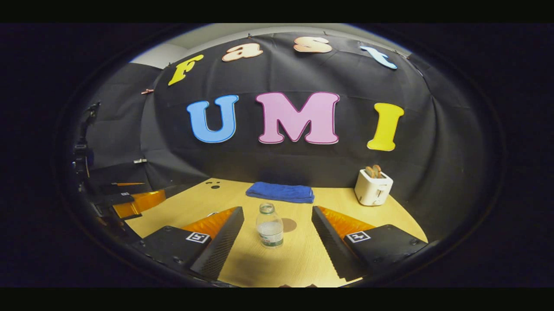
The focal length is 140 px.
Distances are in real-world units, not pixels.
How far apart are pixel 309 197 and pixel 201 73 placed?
928 millimetres

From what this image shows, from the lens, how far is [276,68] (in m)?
0.49

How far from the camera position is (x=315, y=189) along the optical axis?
27.98 inches

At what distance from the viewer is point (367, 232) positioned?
0.232 ft

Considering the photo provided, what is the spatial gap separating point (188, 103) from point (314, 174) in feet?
2.75

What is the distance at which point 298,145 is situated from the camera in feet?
2.08

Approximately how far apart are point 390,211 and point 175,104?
132.6cm

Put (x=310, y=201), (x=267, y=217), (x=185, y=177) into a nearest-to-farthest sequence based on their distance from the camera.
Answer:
(x=267, y=217) < (x=310, y=201) < (x=185, y=177)

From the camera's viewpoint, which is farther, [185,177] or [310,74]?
[185,177]

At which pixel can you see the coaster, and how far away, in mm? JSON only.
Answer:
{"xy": [289, 225], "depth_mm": 434}

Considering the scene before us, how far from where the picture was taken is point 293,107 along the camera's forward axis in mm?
564

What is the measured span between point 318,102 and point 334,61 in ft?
0.85

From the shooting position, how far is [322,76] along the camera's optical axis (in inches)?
19.06

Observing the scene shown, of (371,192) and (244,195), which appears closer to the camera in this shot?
(371,192)

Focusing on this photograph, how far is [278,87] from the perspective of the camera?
1.751 feet

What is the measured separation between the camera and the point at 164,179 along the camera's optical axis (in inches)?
24.56

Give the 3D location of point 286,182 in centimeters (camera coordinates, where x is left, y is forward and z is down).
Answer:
(-4.7, 73.6, 14.5)

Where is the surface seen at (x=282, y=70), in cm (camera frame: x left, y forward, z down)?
(-2.1, 49.5, -45.0)
